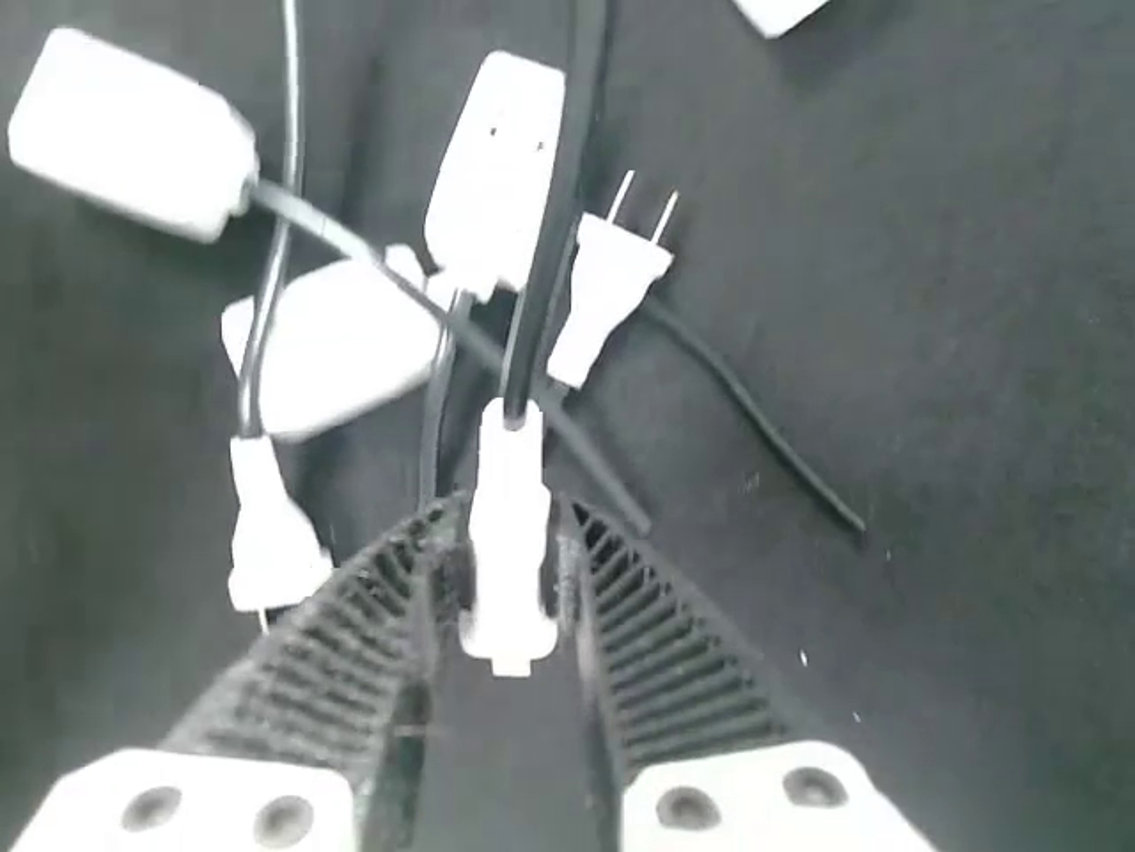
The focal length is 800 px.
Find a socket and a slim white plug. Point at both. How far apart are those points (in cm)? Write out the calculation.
Socket: at (499, 146), depth ≈ 18.6 cm
Slim white plug: at (509, 606), depth ≈ 12.9 cm
Gap across the image ≈ 9.4 cm
Depth gap = 18.6 - 12.9 = 5.7 cm
Straight-line distance = sqrt(gap across the image^2 + depth gap^2) = sqrt(9.4^2 + 5.7^2) = 11.0 cm
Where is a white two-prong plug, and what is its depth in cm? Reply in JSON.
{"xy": [607, 286], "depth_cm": 19.0}
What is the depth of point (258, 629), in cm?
19.9
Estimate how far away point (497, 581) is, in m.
0.127
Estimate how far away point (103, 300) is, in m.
0.196
